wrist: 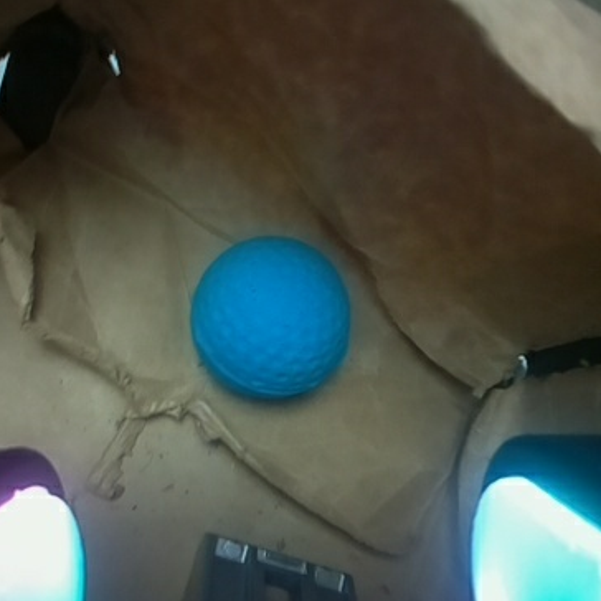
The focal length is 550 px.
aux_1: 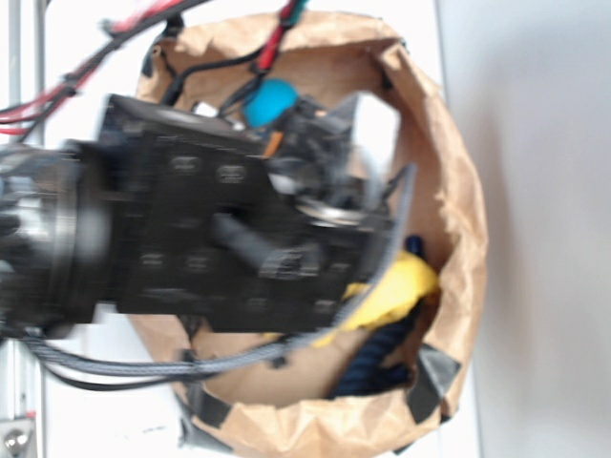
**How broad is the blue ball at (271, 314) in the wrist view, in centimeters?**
4.1

